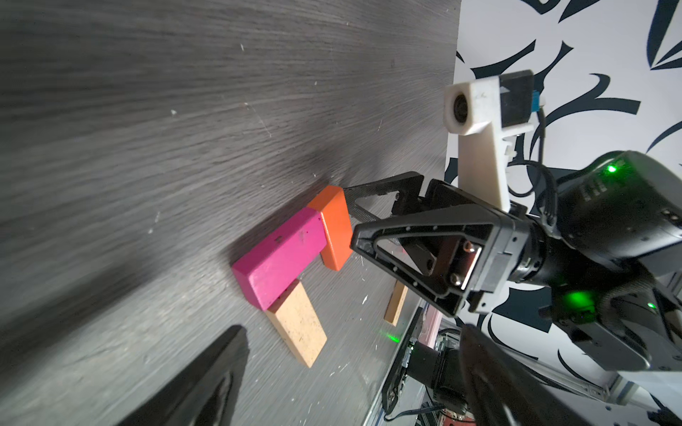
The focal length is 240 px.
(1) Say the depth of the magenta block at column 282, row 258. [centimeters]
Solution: 14.0 centimeters
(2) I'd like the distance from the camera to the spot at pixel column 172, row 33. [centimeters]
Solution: 8.9 centimeters
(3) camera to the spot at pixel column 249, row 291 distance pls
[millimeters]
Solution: 130 millimeters
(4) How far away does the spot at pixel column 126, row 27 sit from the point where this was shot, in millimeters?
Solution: 79 millimeters
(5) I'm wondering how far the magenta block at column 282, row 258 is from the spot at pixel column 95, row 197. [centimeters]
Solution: 8.3 centimeters
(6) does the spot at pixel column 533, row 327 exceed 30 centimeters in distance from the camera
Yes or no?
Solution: Yes
